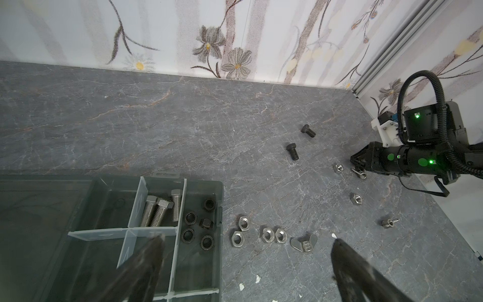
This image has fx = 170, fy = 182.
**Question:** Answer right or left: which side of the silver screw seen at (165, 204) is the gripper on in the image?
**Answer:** right

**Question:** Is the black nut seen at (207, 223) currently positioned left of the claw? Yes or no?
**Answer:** yes

